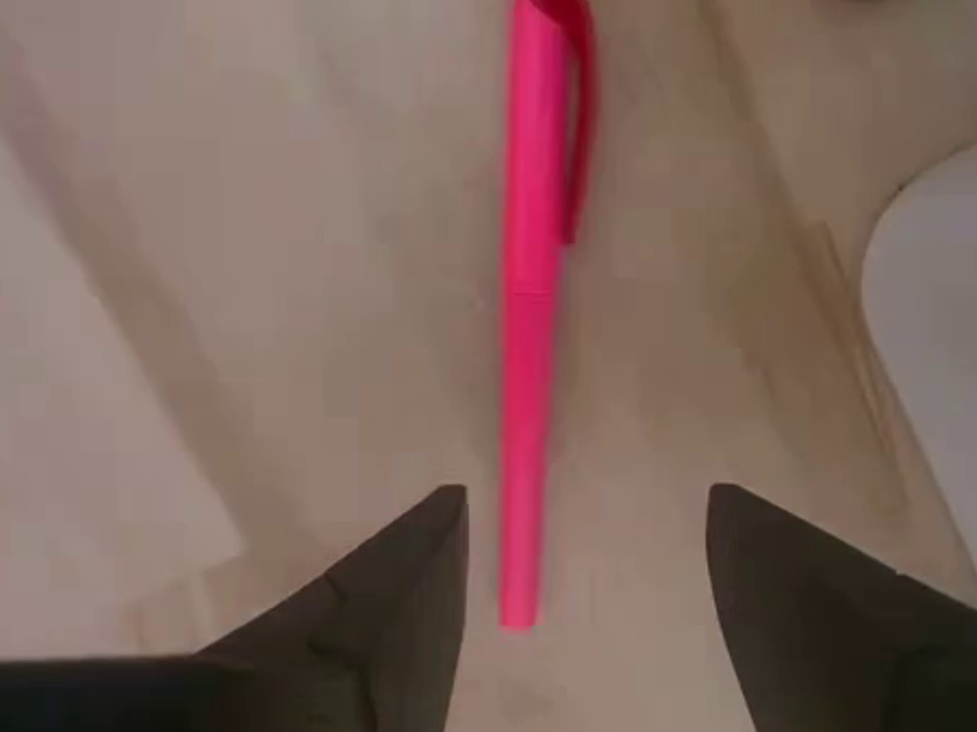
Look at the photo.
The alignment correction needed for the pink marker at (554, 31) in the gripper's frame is 0.005 meters left and 0.073 meters up.
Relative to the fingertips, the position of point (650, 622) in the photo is lower.
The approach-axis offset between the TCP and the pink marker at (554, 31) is 0.048 meters.
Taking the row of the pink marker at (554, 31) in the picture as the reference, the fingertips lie below it.
